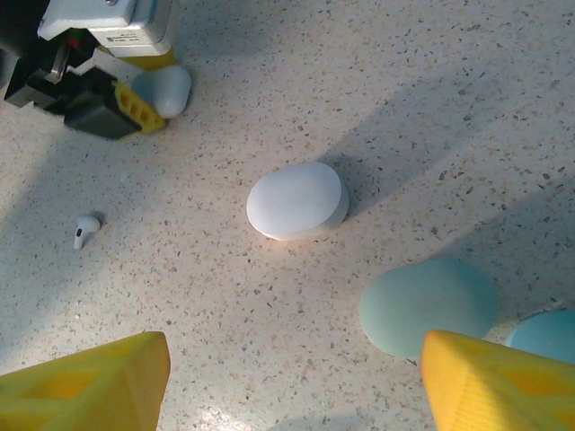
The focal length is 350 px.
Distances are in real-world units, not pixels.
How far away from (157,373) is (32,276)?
1.006 feet

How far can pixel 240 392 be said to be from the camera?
0.207 m

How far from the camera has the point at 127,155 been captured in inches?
12.21

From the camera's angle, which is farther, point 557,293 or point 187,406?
point 187,406

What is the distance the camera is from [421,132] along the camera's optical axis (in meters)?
0.206

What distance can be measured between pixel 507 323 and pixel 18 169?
0.465 meters

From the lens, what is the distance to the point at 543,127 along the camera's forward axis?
180 millimetres

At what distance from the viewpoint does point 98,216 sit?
0.995ft

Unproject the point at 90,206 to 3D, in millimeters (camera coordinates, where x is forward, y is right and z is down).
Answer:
(311, -177, -11)

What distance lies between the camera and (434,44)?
0.715 ft

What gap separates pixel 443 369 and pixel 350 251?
0.405 ft

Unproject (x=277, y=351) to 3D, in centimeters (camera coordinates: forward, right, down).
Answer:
(20.5, -0.7, 7.7)

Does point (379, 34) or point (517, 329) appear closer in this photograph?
point (517, 329)

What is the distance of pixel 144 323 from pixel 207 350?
0.192 feet

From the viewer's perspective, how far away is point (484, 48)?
204 millimetres

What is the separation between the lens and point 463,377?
7.2 centimetres

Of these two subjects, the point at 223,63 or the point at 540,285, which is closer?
the point at 540,285
